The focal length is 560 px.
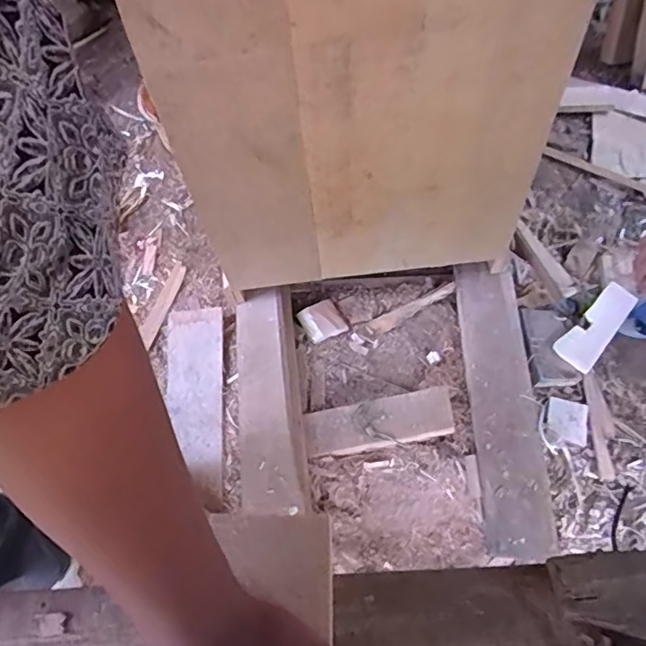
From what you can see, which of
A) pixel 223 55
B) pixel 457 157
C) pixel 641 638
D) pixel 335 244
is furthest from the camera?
pixel 335 244

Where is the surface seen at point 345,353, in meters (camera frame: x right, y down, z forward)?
(0.052, 0.070, 1.288)

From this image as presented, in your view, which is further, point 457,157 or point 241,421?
point 241,421

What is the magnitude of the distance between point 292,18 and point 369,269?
1.903 feet

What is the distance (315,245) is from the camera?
1132 mm

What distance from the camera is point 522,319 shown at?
129.5 cm

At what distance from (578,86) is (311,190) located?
1467 mm

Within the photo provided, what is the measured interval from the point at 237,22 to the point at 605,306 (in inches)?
42.86

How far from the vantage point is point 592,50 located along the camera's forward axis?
228.4 centimetres

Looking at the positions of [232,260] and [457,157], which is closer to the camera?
[457,157]

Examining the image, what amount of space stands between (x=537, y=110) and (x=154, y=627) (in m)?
0.94

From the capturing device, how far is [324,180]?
3.236 feet

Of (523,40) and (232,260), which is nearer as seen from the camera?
(523,40)

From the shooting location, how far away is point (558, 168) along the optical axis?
1.62 metres

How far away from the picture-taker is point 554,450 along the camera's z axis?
115.9 cm

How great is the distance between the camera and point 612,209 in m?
1.61

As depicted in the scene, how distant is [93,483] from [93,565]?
60 millimetres

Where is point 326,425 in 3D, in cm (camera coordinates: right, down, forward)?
(0.8, 21.4, 116.7)

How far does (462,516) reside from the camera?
44.96 inches

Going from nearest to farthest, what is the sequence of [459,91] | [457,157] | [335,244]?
[459,91], [457,157], [335,244]

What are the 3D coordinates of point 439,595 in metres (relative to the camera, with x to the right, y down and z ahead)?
(0.083, 0.193, 0.396)

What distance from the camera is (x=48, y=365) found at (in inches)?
8.69

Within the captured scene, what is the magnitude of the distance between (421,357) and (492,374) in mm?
163
